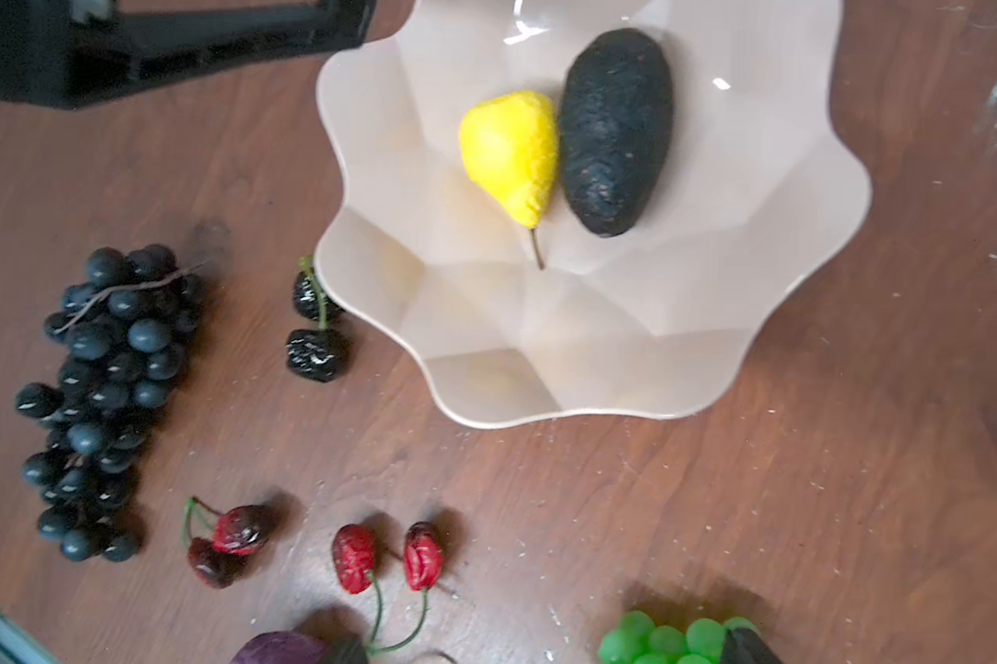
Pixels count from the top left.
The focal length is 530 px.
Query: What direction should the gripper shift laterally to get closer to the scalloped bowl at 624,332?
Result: Right
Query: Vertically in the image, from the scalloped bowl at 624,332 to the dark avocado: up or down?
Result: Up
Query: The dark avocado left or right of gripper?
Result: Right
